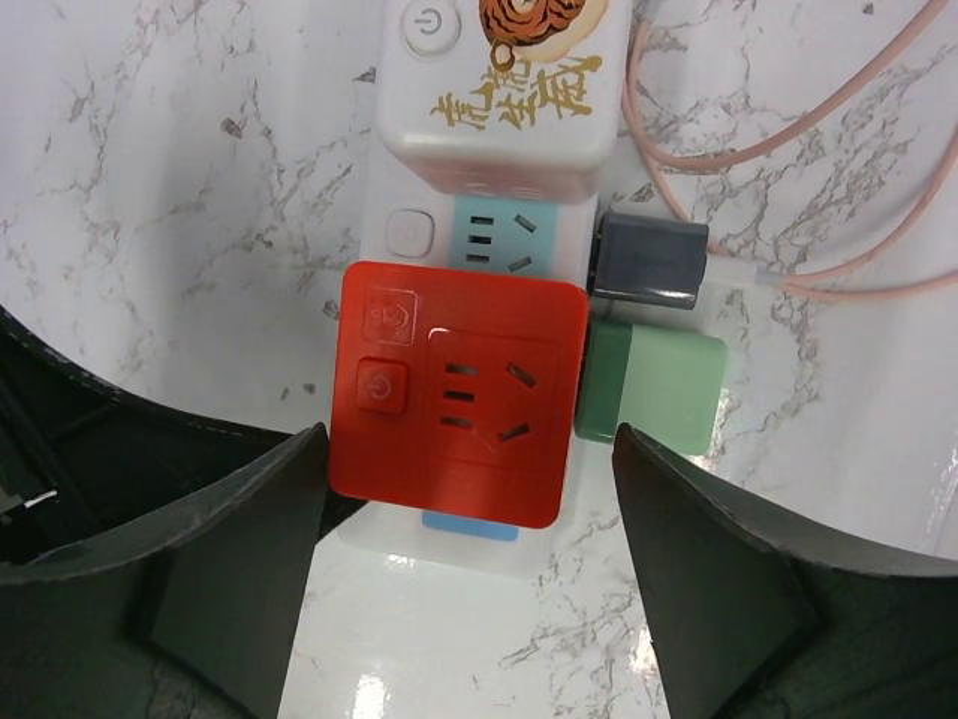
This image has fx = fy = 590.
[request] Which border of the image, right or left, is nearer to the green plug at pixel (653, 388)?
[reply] Right
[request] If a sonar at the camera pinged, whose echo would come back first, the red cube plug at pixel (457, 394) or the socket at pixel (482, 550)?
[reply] The red cube plug
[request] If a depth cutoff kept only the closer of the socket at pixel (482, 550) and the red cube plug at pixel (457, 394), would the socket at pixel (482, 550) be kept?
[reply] No
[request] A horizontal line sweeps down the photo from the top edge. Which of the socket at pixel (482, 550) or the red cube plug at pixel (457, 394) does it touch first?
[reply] The red cube plug
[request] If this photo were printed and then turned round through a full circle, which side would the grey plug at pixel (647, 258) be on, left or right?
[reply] Right
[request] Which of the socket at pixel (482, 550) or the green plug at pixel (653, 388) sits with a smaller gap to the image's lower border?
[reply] The socket
